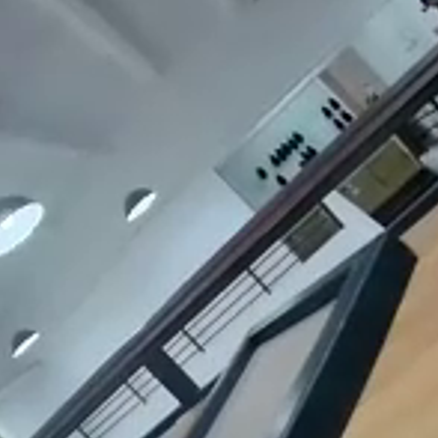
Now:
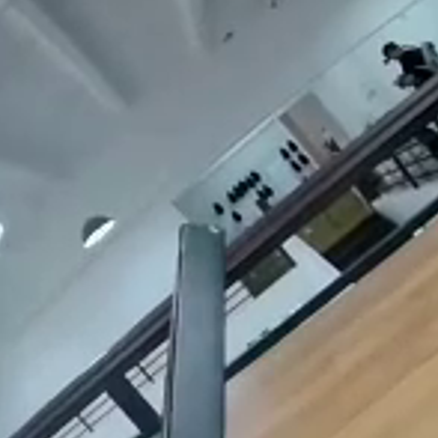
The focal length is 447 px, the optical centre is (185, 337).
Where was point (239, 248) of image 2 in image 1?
[275, 209]
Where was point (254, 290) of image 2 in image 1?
[302, 254]
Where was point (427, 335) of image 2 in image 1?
out of view
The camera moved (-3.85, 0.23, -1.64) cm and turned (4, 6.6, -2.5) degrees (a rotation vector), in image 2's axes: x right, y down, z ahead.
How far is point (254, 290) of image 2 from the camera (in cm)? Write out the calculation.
Same point in image 1: (302, 254)
Lens distortion: small
With the camera's turn undone = (302, 254) rotated by (-4, -6.6, 2.5) degrees = (250, 291)
Parallax in x = 250 − 254 = -4 px, too small to triangulate
Depth ≈ 602.1 cm
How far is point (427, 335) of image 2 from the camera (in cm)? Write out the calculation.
Same point in image 1: out of view, so can't triangulate
Depth ≈ 49.7 cm
